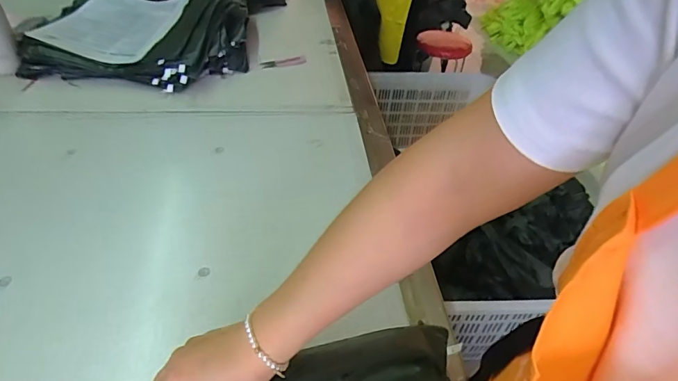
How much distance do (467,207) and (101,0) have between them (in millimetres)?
1057

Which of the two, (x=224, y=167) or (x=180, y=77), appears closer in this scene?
(x=224, y=167)

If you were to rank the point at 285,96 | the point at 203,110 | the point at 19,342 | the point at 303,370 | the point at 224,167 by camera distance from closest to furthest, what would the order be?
the point at 303,370
the point at 19,342
the point at 224,167
the point at 203,110
the point at 285,96

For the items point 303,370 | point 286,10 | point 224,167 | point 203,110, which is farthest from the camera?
point 286,10

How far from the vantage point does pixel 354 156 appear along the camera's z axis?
73.0cm

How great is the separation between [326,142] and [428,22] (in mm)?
1673

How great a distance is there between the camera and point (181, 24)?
0.828 m

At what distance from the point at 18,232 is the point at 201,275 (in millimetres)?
268

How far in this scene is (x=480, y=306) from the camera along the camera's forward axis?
40.12 inches

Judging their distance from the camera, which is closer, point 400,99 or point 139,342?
point 139,342

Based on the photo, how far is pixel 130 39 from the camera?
90.9cm

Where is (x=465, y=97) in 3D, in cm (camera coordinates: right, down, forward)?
(58.6, -43.1, 200.4)

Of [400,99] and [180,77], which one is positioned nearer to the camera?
[180,77]

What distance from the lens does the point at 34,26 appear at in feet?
2.801

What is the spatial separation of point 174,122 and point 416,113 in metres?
1.381

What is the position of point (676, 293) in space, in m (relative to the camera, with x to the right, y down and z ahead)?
(0.141, 0.043, 0.180)

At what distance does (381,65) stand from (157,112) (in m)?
1.273

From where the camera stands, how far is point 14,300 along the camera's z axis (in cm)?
48.7

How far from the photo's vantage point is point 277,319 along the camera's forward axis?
33.4 cm

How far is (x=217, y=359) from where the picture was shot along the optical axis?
339mm

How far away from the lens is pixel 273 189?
659 mm

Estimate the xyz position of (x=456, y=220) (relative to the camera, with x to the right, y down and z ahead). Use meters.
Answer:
(0.084, 0.021, 0.309)

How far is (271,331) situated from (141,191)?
361 millimetres
